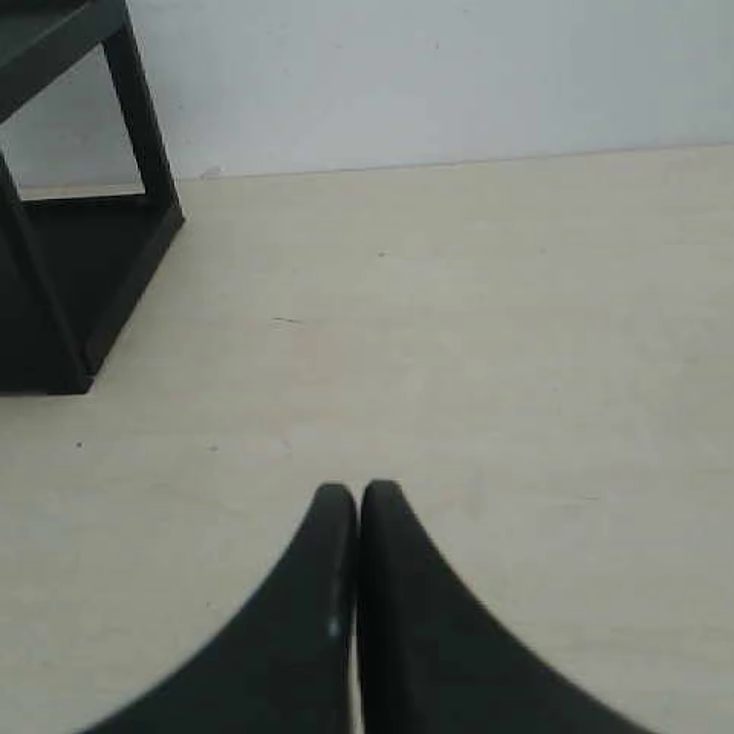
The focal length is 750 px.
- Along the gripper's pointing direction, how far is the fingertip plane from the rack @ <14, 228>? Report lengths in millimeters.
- ~291 millimeters.
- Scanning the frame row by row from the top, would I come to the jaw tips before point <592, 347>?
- No.
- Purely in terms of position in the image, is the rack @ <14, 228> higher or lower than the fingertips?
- Higher.
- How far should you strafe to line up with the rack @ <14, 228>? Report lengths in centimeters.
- Left 17.8 centimeters.
